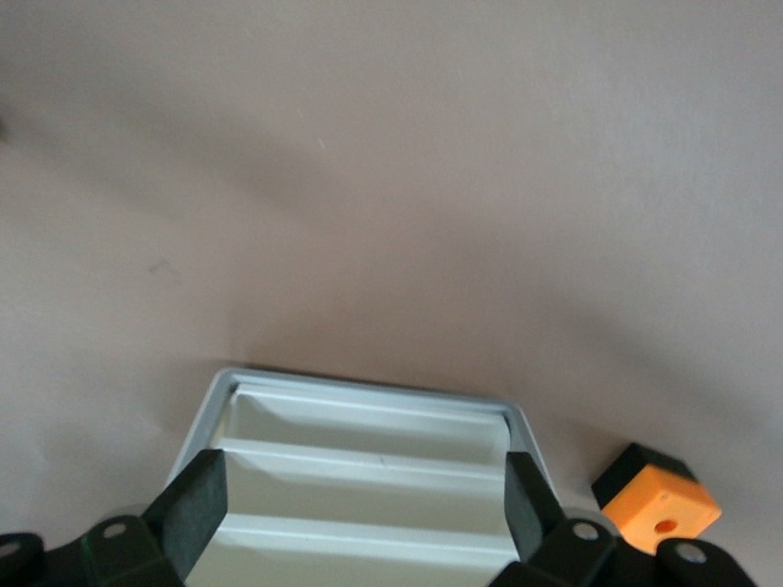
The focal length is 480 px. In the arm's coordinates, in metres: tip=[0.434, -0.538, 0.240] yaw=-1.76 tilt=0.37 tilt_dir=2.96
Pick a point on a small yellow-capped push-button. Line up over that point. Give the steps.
Small yellow-capped push-button: at (649, 492)
Where the gripper would land: (380, 241)
Error right in the image ≈ 0.247 m
Error up in the image ≈ -0.239 m
Image right, in the arm's axes = (cos(yaw), sin(yaw)) = (cos(-1.76), sin(-1.76)) = (-0.188, -0.982)
Image up, in the arm's axes = (-sin(yaw), cos(yaw)) = (0.982, -0.188)
Move = error right * image right + error up * image up = 0.247 * (-0.188, -0.982) + (-0.239) * (0.982, -0.188) = (-0.281, -0.198) m
Target = tip + move = (0.434, -0.538) + (-0.281, -0.198) = (0.153, -0.736) m
Length of the move = sqrt((-0.281)^2 + (-0.198)^2) = 0.344 m
Already lined up (within 0.02 m)? 0.344 >= 0.02, so no
